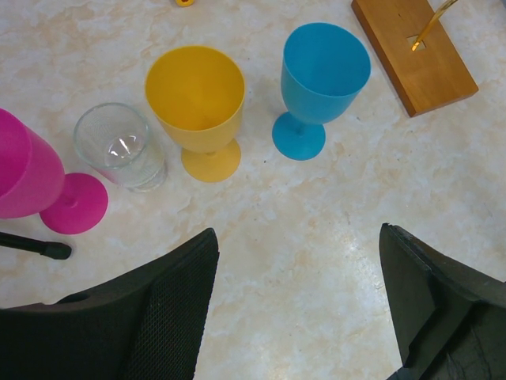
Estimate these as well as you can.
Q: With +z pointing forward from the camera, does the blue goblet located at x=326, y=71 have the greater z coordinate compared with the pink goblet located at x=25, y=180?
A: Yes.
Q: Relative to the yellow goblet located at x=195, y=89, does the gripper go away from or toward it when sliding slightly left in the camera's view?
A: Toward.
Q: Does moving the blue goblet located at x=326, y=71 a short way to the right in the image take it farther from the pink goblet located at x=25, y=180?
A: Yes.
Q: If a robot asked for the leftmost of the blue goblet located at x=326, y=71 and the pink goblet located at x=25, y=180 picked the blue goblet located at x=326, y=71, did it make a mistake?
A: Yes.
